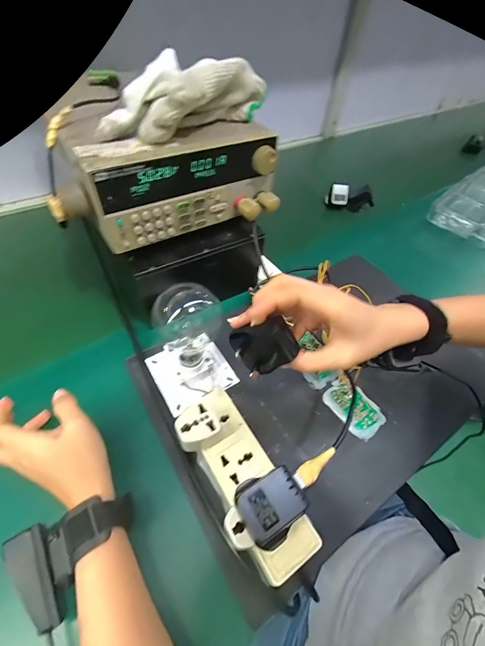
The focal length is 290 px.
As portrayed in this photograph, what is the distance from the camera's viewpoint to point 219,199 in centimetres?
34.3

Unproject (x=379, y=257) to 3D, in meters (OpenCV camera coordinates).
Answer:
(0.335, -0.159, 0.710)

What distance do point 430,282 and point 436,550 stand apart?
0.539m

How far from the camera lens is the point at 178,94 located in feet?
0.860

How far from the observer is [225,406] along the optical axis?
0.318 metres

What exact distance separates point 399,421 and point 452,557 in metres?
0.128

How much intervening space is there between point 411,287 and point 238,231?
52.1cm

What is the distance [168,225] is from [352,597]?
1.554 ft

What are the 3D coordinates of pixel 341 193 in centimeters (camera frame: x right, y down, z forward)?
(21.4, -28.1, 63.2)

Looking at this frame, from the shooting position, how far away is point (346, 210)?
26.84 inches

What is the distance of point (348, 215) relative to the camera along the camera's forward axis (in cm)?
68.9

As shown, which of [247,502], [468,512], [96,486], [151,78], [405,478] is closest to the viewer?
[247,502]

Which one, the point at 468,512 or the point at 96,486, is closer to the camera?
the point at 96,486

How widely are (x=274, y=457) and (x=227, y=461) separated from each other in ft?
0.186

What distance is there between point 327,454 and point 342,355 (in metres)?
0.089

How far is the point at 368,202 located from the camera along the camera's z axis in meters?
0.628

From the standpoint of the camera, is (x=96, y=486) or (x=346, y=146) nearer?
(x=96, y=486)

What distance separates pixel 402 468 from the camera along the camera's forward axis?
318 mm

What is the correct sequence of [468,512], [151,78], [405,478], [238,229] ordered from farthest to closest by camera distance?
[468,512] > [238,229] > [405,478] > [151,78]

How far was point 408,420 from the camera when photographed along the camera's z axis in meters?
0.350

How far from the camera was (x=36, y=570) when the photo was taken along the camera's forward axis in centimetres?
22.0

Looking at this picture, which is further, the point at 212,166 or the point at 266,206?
the point at 266,206

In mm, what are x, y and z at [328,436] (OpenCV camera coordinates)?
(99, 132, 337)
